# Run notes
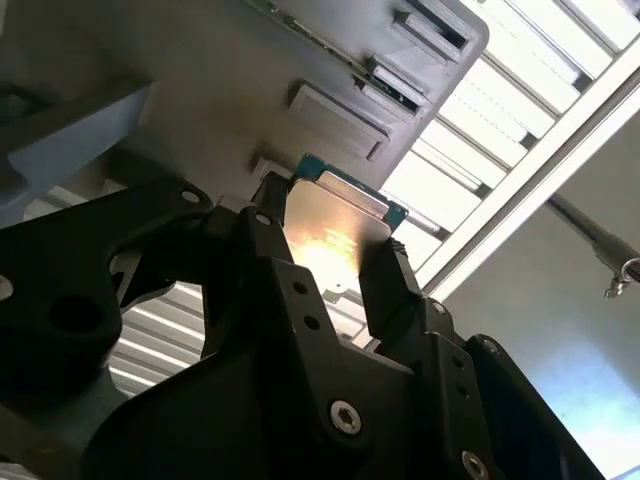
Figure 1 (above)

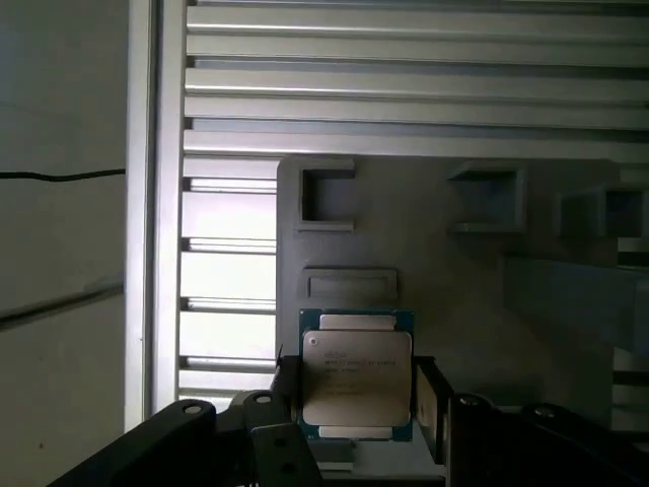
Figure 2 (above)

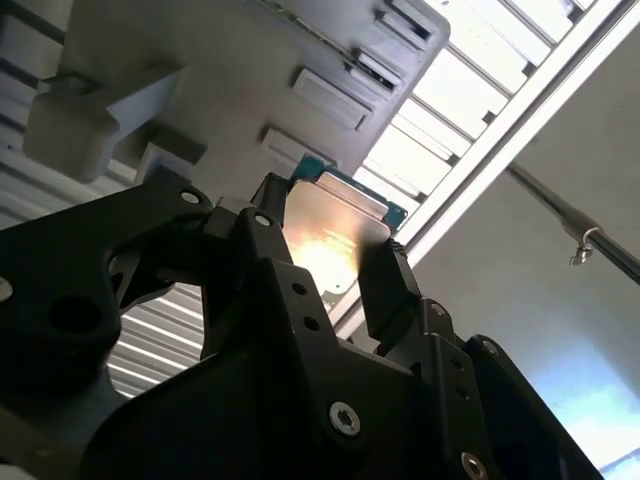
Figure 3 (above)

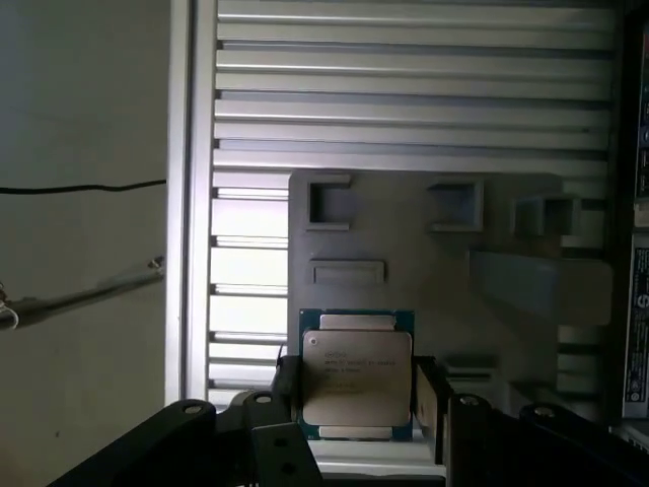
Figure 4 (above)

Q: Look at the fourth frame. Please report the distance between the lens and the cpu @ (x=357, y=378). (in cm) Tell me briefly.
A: Approximately 15.6 cm.
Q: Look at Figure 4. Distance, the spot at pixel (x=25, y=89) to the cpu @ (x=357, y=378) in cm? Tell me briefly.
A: Around 145.2 cm.
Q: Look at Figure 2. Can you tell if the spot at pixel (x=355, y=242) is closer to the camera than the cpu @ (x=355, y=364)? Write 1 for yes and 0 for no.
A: 0
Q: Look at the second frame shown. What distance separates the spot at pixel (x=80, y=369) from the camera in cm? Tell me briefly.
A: Estimated at 113.2 cm.
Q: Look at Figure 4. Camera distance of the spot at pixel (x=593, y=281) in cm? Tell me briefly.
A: About 17.9 cm from the camera.
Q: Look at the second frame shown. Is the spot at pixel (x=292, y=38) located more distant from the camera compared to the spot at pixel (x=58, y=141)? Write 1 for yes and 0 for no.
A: 0
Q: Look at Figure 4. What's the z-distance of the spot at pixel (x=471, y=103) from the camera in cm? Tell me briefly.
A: Roughly 31.9 cm.
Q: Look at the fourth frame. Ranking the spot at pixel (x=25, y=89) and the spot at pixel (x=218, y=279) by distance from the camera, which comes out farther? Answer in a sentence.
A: That would be the spot at pixel (x=25, y=89).
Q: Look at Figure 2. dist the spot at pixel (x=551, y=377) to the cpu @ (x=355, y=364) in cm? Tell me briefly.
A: About 17.2 cm, straight-line.
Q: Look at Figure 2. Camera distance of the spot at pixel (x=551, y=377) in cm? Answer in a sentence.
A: That's 25.6 cm.
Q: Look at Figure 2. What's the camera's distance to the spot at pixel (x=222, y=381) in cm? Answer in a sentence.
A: It's roughly 26.8 cm from the lens.
